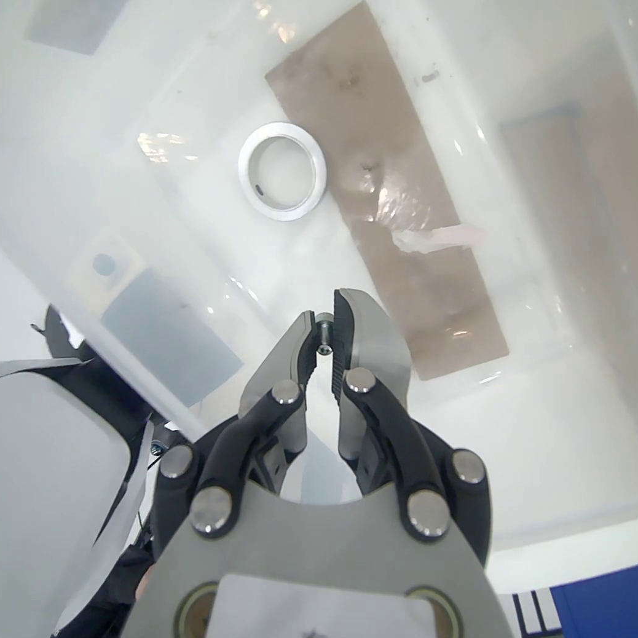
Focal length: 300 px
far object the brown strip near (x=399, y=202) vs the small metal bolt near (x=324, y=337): The brown strip
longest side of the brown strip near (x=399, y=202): 21.7 centimetres
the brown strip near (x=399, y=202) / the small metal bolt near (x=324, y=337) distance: 9.6 centimetres
